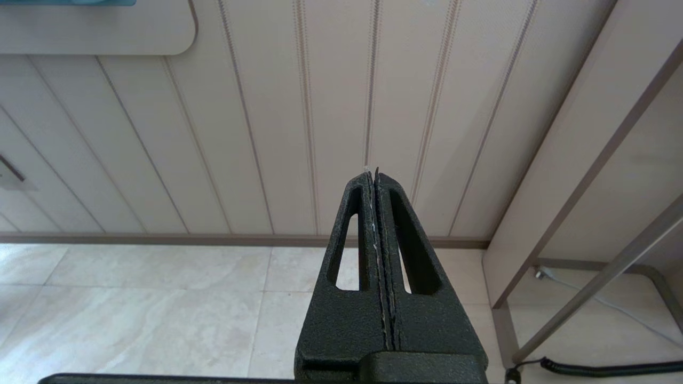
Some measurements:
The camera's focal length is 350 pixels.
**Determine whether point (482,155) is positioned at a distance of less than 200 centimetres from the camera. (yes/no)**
yes

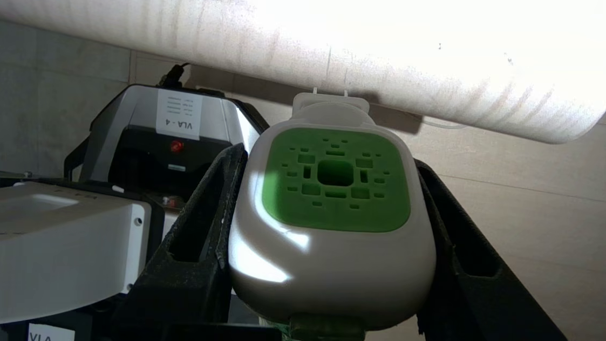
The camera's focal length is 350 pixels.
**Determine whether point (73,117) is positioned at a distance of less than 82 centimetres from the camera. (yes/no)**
no

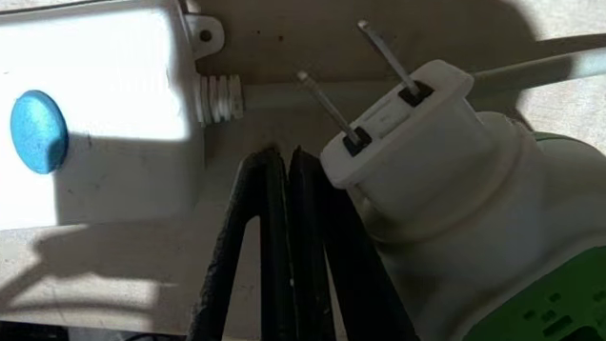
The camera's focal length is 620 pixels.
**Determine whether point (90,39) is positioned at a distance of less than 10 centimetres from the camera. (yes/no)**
no

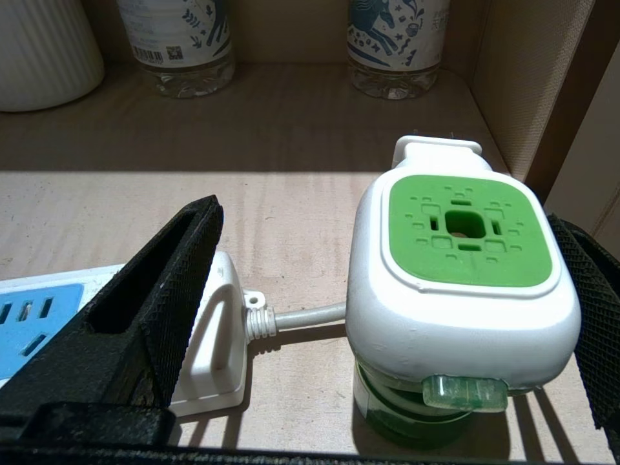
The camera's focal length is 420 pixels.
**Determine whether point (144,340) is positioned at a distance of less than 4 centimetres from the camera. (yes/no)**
no

